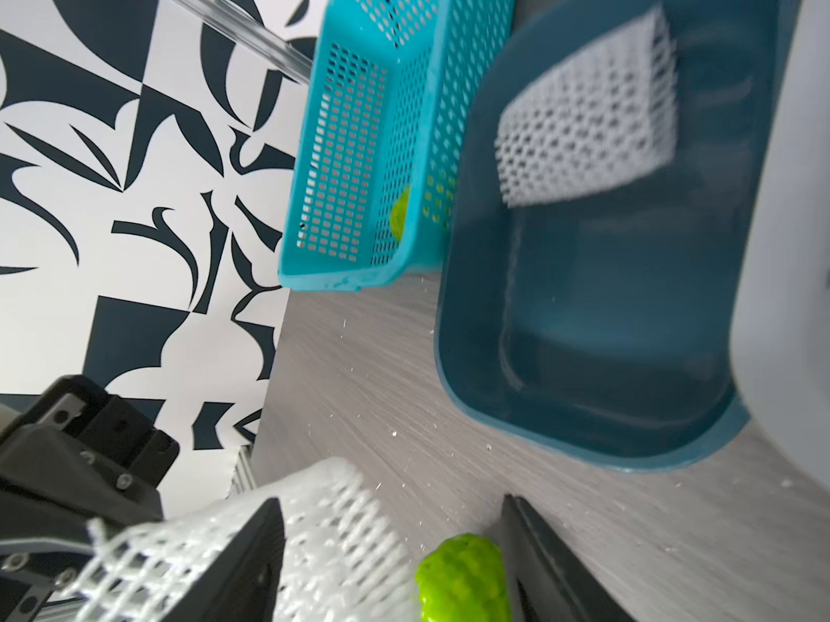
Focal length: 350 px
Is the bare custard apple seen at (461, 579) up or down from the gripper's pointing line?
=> Down.
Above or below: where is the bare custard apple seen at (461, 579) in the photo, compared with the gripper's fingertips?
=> Below.
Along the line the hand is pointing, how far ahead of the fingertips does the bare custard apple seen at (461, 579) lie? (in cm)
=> Approx. 6.0 centimeters.
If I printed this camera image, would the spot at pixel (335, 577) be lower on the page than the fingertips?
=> Yes.
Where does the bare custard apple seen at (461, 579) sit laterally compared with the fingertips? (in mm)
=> 37 millimeters to the right.
